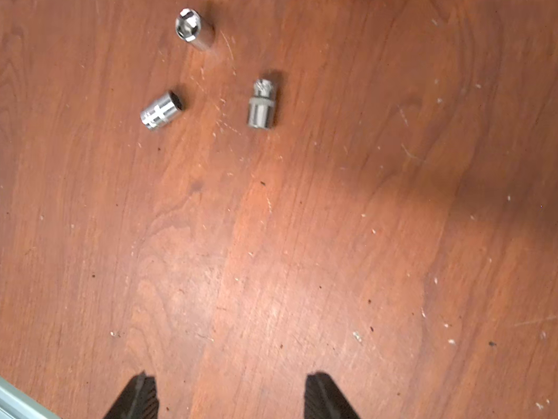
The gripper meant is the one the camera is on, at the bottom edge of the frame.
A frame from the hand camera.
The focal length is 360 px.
side offset from the gripper to the short socket at pixel (162, 110):
Left by 48 mm
the short socket at pixel (162, 110) along-axis offset from the jaw tips:
159 mm
